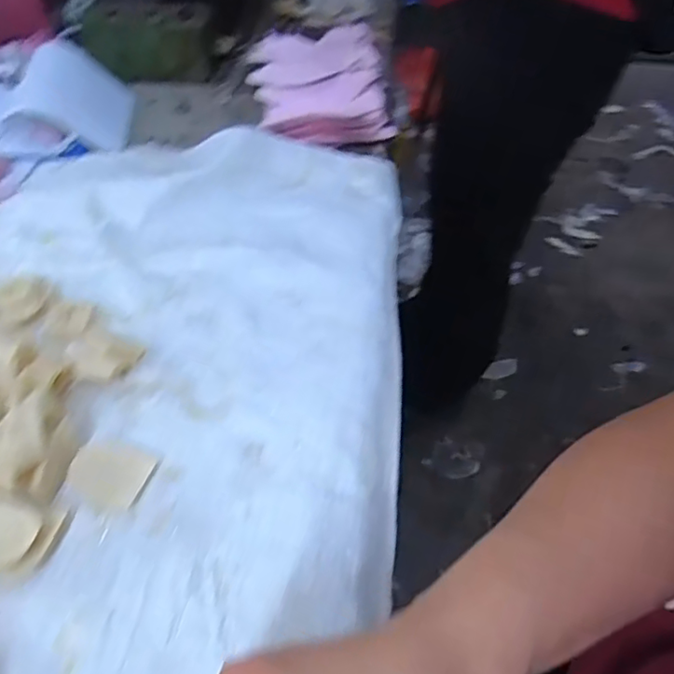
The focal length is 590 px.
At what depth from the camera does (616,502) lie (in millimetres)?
259

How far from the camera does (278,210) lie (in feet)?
1.768

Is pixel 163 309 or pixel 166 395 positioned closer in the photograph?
pixel 166 395

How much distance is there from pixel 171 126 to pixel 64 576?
1.624ft

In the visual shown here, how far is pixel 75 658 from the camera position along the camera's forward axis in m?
0.305

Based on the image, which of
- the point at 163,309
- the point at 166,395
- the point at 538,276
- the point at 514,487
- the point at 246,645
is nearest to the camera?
the point at 246,645

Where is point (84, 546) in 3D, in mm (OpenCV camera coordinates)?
(-149, 124, 339)

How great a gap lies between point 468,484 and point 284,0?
2.896 feet

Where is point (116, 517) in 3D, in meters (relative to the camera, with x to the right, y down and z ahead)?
(-0.134, 0.110, 0.351)

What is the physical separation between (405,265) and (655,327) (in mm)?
623

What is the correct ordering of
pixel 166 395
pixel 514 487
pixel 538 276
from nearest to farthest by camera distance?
1. pixel 166 395
2. pixel 514 487
3. pixel 538 276

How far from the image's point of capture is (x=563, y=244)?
1628 millimetres

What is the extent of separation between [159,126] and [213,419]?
40.8 cm

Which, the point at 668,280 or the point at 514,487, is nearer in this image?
the point at 514,487

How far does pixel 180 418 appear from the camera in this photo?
40.1 centimetres

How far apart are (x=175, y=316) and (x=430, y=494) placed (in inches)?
30.83

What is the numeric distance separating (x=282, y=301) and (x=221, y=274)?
2.39 inches

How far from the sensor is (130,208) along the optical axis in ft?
1.672

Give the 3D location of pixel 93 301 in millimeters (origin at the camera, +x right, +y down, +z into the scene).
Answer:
(-197, -29, 465)

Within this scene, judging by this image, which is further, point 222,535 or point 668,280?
point 668,280

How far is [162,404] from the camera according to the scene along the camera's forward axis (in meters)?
0.407

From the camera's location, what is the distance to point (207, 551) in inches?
13.50

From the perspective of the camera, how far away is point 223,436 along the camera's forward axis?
393mm
